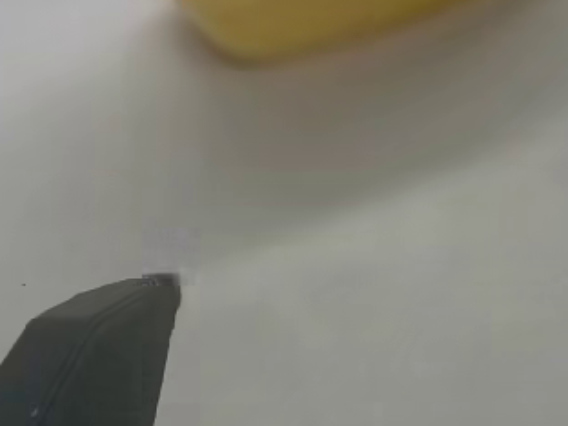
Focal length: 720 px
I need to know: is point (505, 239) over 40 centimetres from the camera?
No.
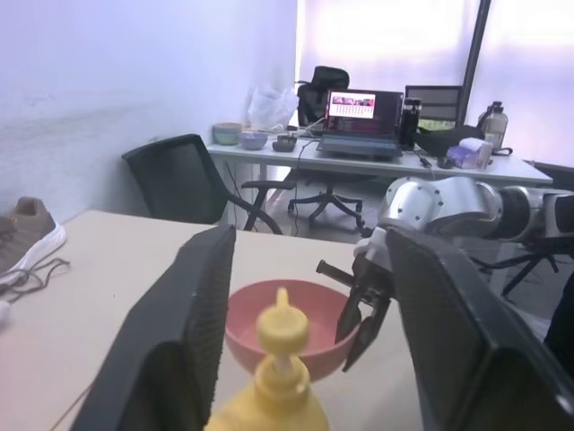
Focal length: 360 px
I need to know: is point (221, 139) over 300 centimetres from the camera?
No.
